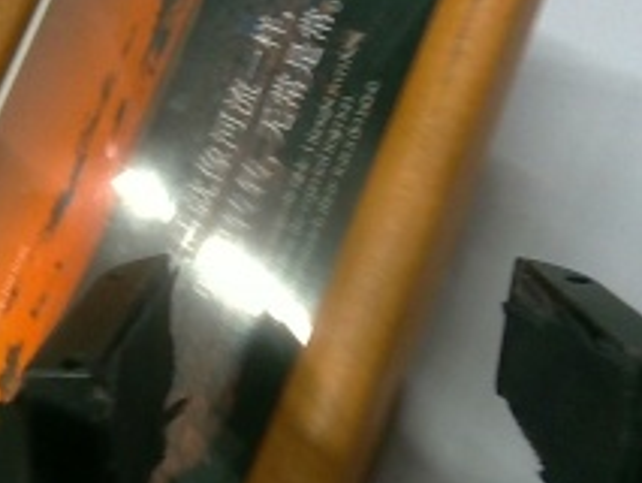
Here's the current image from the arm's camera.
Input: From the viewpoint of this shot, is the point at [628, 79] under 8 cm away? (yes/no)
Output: No.
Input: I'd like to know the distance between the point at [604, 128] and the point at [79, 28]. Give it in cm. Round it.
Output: 13
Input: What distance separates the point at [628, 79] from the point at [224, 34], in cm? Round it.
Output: 10
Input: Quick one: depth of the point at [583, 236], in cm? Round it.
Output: 15
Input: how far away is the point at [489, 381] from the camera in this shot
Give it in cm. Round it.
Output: 14
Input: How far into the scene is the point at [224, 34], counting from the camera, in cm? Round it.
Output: 14
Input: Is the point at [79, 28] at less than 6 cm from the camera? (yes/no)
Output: No.
